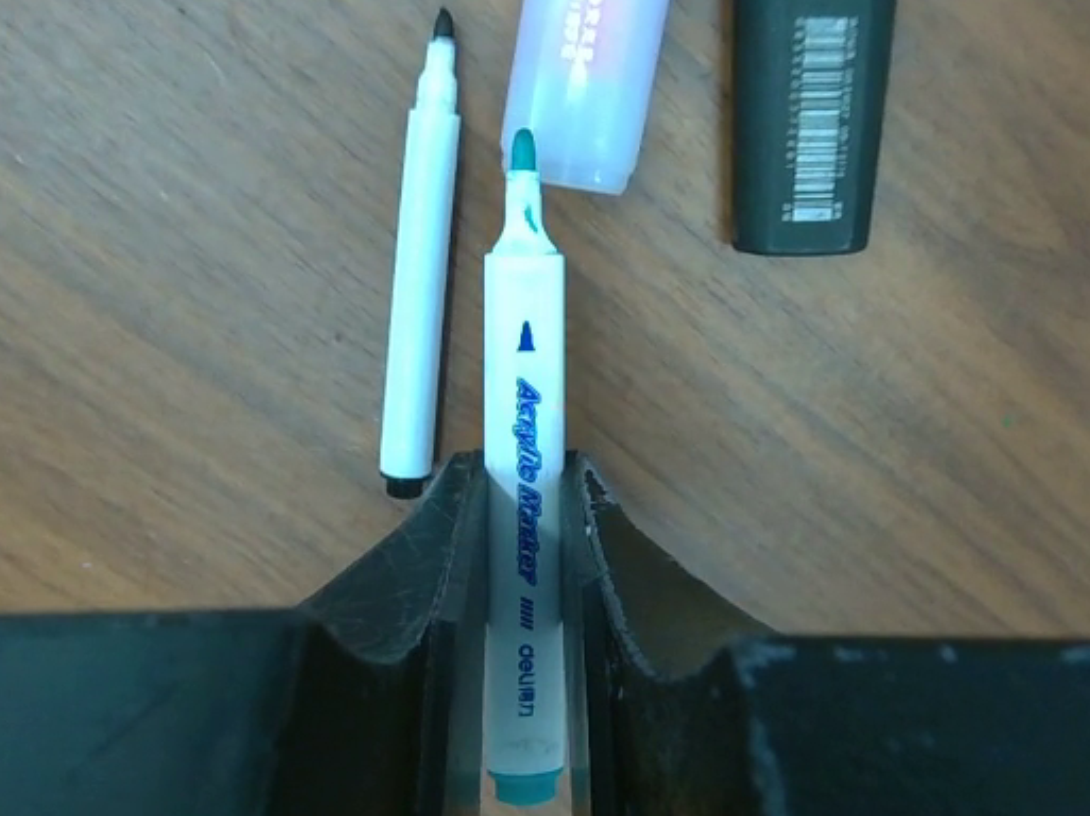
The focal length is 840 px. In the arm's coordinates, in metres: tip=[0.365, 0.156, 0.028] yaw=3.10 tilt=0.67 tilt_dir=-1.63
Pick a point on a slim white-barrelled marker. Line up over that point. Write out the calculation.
Slim white-barrelled marker: at (523, 268)
Spot straight below the gripper: (525, 472)
Error right in the picture ≈ -0.001 m
Error up in the picture ≈ 0.037 m
Picture right, in the arm's axes = (cos(yaw), sin(yaw)) = (cos(3.10), sin(3.10)) = (-0.999, 0.042)
Picture up, in the arm's axes = (-sin(yaw), cos(yaw)) = (-0.042, -0.999)
Move = error right * picture right + error up * picture up = -0.001 * (-0.999, 0.042) + 0.037 * (-0.042, -0.999) = (-0.001, -0.037) m
Target = tip + move = (0.365, 0.156) + (-0.001, -0.037) = (0.364, 0.119) m
Length of the move = sqrt((-0.001)^2 + (-0.037)^2) = 0.037 m
Lined up to begin with (within 0.02 m)? 0.037 >= 0.02, so no
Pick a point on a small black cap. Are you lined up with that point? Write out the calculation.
Small black cap: at (400, 487)
Spot straight below the gripper: (525, 472)
Error right in the picture ≈ -0.024 m
Error up in the picture ≈ -0.006 m
Picture right, in the arm's axes = (cos(yaw), sin(yaw)) = (cos(3.10), sin(3.10)) = (-0.999, 0.042)
Picture up, in the arm's axes = (-sin(yaw), cos(yaw)) = (-0.042, -0.999)
Move = error right * picture right + error up * picture up = -0.024 * (-0.999, 0.042) + (-0.006) * (-0.042, -0.999) = (0.024, 0.005) m
Target = tip + move = (0.365, 0.156) + (0.024, 0.005) = (0.389, 0.161) m
Length of the move = sqrt(0.024^2 + 0.005^2) = 0.025 m
Lined up (within 0.02 m)? 0.025 >= 0.02, so no
